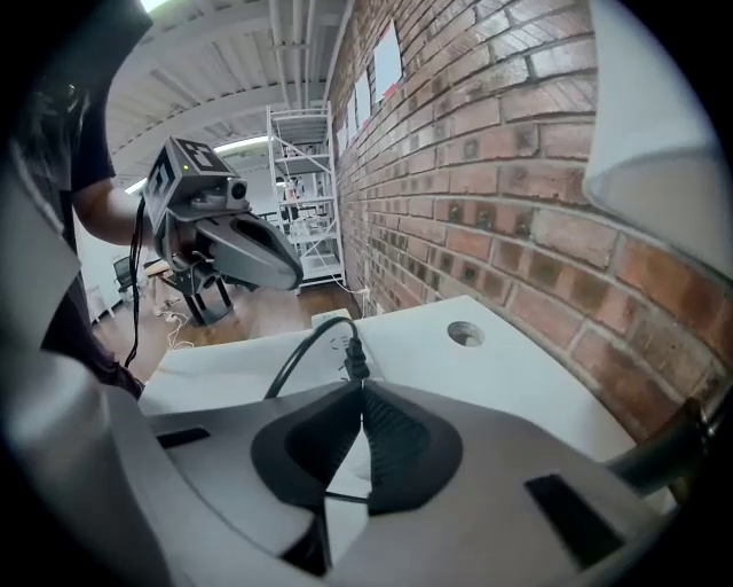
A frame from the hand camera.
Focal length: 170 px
> From the camera, how far is point (290, 186)?
A: 37 inches
B: 58 inches
B
> farther from camera: point (474, 372) or point (309, 323)?
A: point (474, 372)
B: point (309, 323)
B
> Measure how far point (449, 352) and point (409, 211) are from each other.
A: 17 inches
B: 32 inches
A
